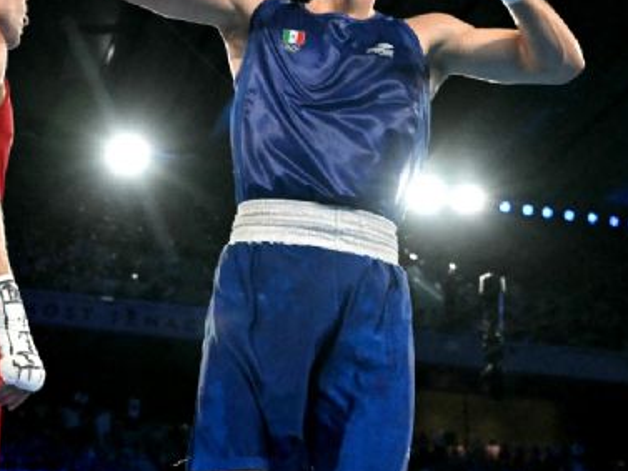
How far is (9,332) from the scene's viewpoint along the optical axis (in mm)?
2083

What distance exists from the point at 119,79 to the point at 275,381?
11705mm

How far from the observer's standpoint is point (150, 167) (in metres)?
15.9

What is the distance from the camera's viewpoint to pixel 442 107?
13688 mm

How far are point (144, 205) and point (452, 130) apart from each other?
204 inches

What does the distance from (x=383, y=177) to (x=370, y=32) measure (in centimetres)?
34

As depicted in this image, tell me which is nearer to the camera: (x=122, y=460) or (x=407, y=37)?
(x=407, y=37)

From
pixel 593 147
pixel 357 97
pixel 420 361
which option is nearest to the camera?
pixel 357 97

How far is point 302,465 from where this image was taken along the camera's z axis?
2.30m

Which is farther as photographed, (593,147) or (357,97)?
(593,147)

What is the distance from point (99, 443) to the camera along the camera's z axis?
15.6m

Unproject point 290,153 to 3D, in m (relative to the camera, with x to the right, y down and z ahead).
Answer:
(-0.05, -0.16, 2.44)

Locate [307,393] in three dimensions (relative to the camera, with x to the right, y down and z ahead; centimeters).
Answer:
(-1, 30, 230)

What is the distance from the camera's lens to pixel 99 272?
54.2ft

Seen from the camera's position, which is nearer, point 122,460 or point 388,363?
point 388,363

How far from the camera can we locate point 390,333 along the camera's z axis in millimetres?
2346

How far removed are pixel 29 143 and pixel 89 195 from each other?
5.57 feet

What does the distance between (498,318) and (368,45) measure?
10.4m

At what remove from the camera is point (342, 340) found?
231 cm

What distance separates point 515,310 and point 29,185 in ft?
24.8

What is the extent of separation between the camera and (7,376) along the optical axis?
2.05 meters

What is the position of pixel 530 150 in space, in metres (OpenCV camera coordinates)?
(2.65, -1.04, 15.30)

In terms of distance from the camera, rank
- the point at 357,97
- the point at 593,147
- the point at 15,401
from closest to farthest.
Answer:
1. the point at 15,401
2. the point at 357,97
3. the point at 593,147
